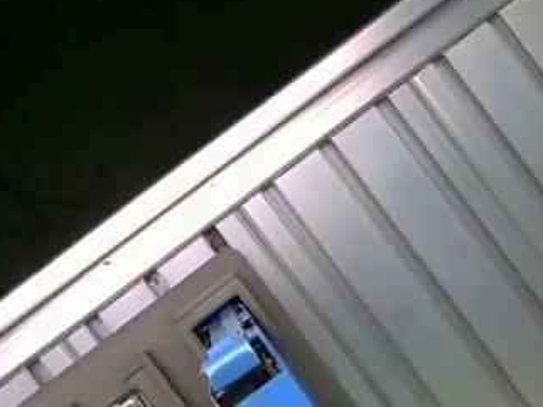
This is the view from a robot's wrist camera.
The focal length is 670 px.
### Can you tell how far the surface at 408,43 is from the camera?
379 millimeters

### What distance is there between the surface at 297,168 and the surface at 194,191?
58 millimeters

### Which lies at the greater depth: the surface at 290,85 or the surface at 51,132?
The surface at 51,132

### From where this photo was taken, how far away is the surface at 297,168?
371 millimeters

